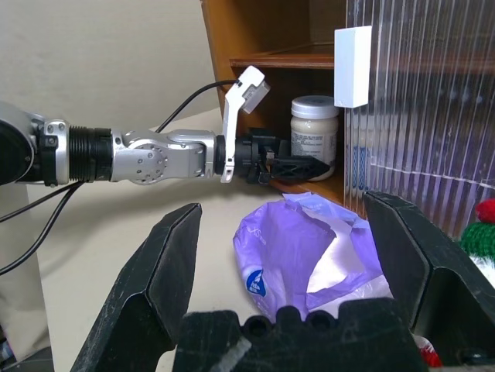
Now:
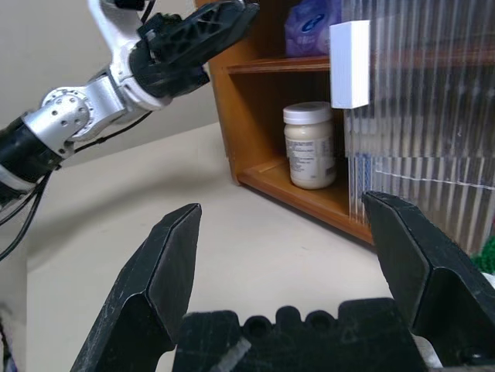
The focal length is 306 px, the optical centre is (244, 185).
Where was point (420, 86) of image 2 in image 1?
[415, 89]
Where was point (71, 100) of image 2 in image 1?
moved
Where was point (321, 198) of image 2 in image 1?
[320, 188]
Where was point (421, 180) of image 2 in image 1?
[411, 173]
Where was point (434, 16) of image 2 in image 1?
[430, 26]
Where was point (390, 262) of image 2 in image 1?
on the gripper
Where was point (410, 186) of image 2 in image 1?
[400, 178]
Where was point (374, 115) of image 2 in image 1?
[373, 112]
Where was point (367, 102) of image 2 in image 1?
[367, 102]
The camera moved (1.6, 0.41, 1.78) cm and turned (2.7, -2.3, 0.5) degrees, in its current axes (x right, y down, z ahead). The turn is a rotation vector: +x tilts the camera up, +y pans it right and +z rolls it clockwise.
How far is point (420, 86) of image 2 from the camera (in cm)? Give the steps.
In image 1: (415, 89)
Lens distortion: small
Without the rotation = (415, 89) rotated by (-2.7, 2.3, -0.5) degrees = (428, 101)
Shift in y = 101 - 86 = 15 px
Pixels from centre = 101 - 185 = -84 px
Depth = (focal length * move down - pixels from centre * move ahead) / shift = (306 * 0.41 - (-84) * 1.78) / 15 = (125.46 - (-149.52)) / 15 = 274.98 / 15 = 18.3 cm
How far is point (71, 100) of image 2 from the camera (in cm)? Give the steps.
In image 1: it moved, so can't triangulate
Estimated depth ≈ 28.1 cm
